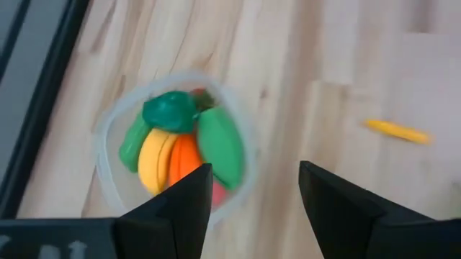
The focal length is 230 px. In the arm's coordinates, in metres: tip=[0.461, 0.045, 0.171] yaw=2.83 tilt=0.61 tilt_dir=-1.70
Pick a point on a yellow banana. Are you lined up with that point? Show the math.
Yellow banana: pixel (157, 144)
Where the gripper would land if lowered vertically: (261, 184)
Gap right in the picture ≈ -0.115 m
Gap up in the picture ≈ 0.044 m
Picture right, in the arm's axes = (cos(yaw), sin(yaw)) = (cos(2.83), sin(2.83)) = (-0.952, 0.307)
Picture up, in the arm's axes = (-sin(yaw), cos(yaw)) = (-0.307, -0.952)
Move = gap right × picture right + gap up × picture up = -0.115 × (-0.952, 0.307) + 0.044 × (-0.307, -0.952) = (0.096, -0.077) m
Target = tip + move = (0.461, 0.045) + (0.096, -0.077) = (0.557, -0.032) m
Length of the move = √(0.096² + (-0.077)²) = 0.123 m
Lined up (within 0.02 m)? 0.123 ≥ 0.02, so no
